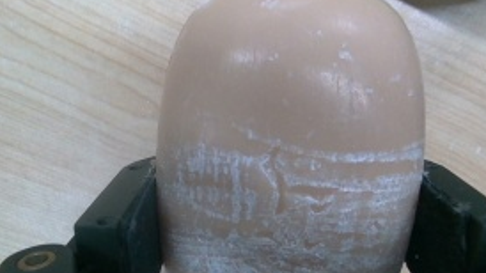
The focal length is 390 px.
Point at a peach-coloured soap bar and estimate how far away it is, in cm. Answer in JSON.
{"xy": [288, 162], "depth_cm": 6.9}
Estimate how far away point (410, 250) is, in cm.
8.8
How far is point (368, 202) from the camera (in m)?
0.07
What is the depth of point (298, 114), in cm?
6.7
